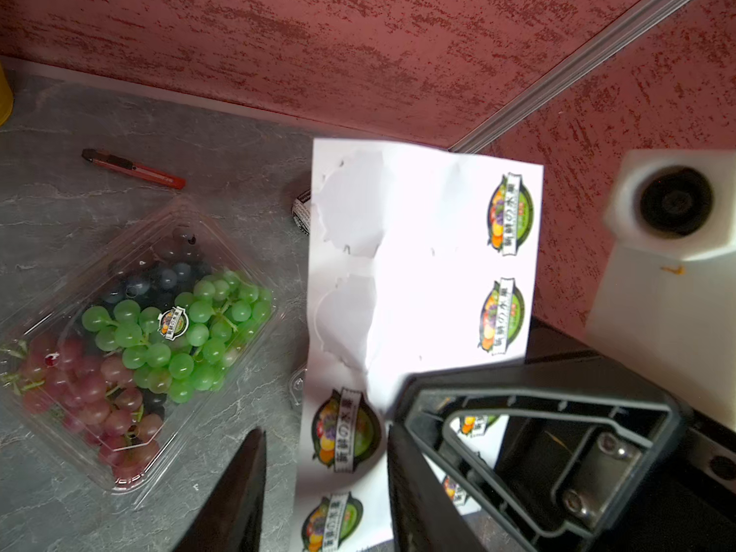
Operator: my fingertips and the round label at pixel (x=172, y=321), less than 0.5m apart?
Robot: Yes.
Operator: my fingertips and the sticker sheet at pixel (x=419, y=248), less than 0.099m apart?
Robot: Yes.
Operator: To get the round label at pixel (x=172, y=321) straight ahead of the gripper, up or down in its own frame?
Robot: Down.
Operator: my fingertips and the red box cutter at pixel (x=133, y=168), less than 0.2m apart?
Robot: No.
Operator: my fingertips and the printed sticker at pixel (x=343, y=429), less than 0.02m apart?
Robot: Yes.
